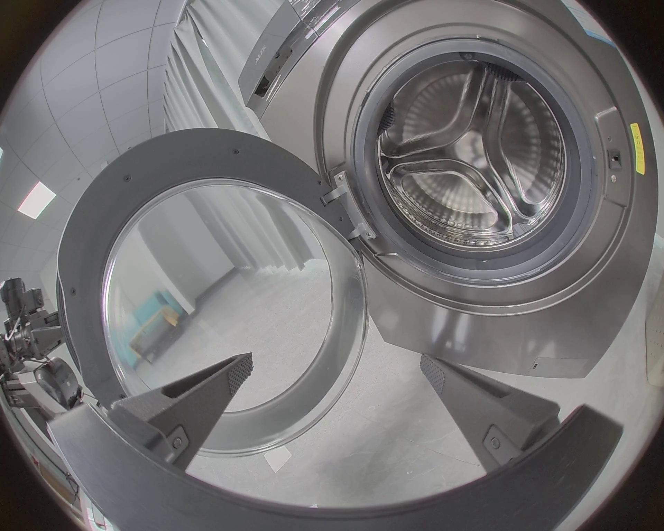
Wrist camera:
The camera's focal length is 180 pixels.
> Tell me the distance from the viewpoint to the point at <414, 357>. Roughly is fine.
Around 19 inches
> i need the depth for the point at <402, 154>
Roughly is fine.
Around 17 inches
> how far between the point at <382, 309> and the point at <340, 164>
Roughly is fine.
Around 13 inches
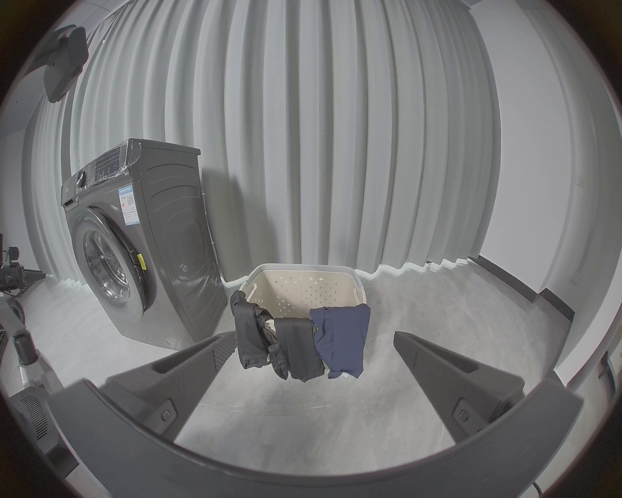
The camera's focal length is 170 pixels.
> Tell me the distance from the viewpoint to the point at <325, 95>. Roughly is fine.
Around 27 inches
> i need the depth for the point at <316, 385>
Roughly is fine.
Around 20 inches
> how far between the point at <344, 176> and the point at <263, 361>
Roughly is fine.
Around 37 inches
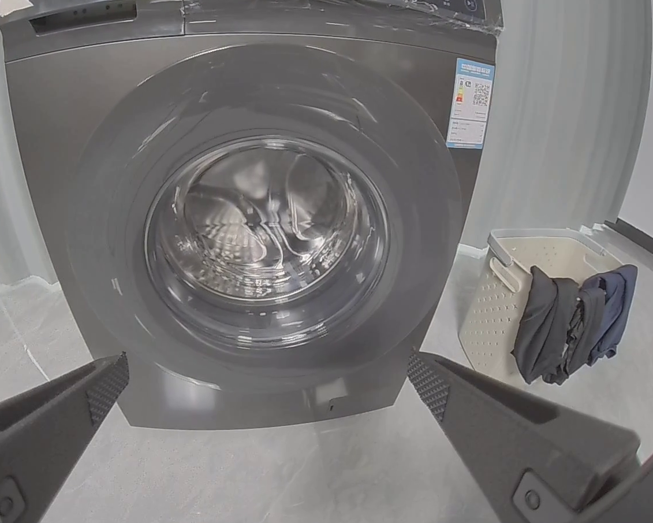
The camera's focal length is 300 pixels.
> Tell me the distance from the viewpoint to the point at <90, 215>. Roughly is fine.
Around 10 inches
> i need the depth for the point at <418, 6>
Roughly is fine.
Around 10 inches
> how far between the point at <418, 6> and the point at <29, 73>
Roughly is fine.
Around 16 inches
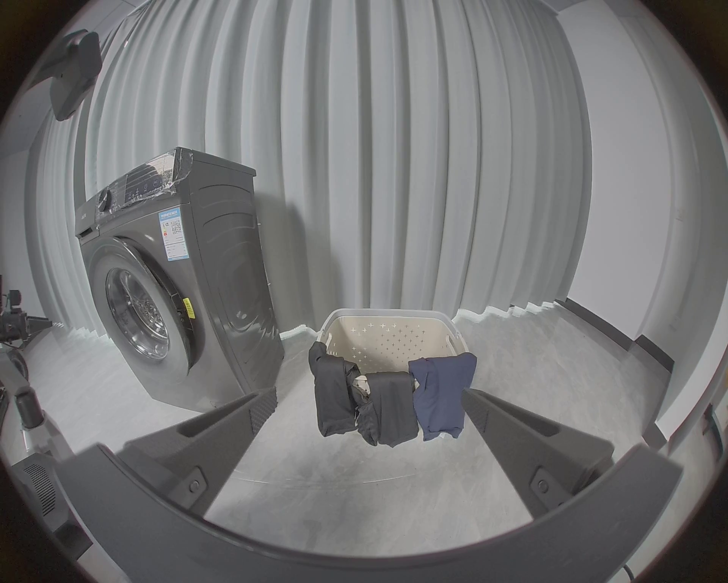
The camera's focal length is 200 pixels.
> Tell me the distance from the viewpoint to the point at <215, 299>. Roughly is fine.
Around 16 inches
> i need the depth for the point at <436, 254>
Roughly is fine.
Around 39 inches
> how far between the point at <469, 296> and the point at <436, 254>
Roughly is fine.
Around 16 inches
